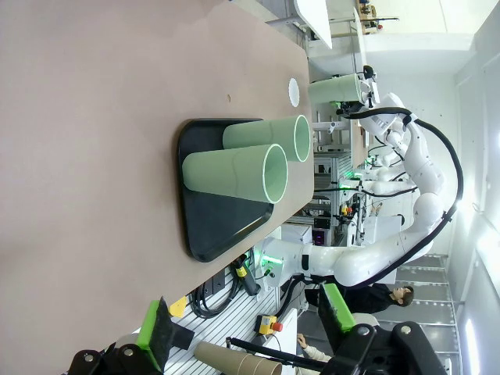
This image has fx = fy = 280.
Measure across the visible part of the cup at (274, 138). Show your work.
Physical size ~ 17.1 cm
Edges: (223, 138), (310, 138)
Size in pixels = 310 - 223 = 87 px
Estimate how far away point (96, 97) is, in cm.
30.9
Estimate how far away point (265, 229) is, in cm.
74.5
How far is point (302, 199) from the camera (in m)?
1.00
